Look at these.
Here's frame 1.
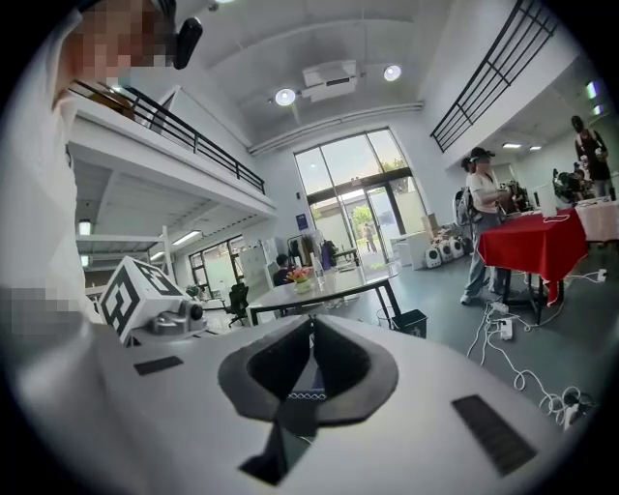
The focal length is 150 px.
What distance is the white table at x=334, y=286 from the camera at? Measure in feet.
3.5ft
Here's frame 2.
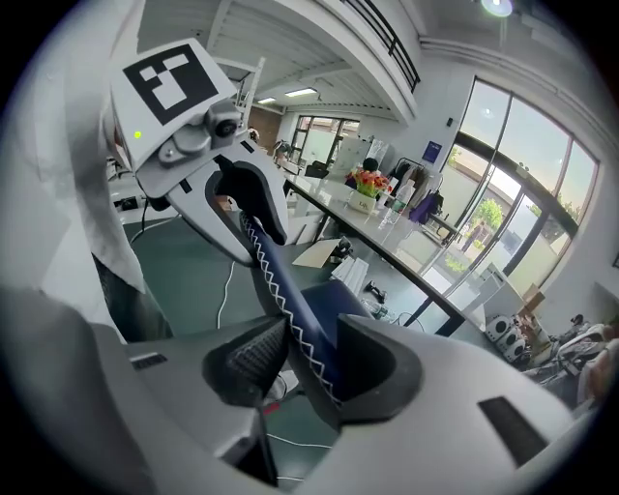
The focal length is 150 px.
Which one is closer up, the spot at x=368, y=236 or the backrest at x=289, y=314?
the backrest at x=289, y=314
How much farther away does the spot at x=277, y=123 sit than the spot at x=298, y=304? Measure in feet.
17.3ft
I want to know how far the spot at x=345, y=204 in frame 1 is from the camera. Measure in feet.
14.6ft
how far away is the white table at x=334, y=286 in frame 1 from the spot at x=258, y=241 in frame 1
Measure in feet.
12.2ft
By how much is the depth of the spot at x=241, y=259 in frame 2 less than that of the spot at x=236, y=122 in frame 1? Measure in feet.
10.6ft
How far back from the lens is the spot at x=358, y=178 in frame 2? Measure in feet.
2.0ft
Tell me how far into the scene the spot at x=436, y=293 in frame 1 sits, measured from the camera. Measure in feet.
5.3ft
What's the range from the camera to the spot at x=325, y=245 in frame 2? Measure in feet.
4.9ft
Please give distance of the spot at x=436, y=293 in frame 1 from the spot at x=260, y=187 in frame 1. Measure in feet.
16.9ft
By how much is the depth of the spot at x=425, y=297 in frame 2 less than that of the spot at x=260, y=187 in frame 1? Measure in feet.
9.8ft
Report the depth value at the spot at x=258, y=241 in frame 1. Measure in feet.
14.1ft
